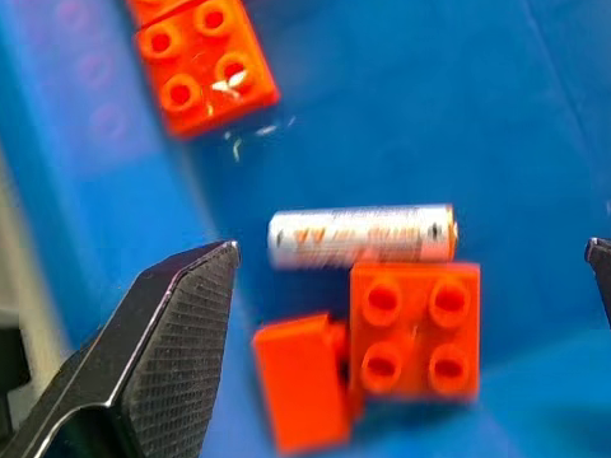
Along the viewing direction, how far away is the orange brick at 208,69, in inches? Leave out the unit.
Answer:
5.3
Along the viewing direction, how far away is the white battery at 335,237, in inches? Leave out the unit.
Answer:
4.9
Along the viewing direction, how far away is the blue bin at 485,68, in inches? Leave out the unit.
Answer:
5.6
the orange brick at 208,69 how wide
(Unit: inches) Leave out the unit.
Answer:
1.2
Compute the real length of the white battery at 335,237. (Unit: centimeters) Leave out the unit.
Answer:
4.7
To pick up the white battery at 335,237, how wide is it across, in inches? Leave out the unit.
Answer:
0.5
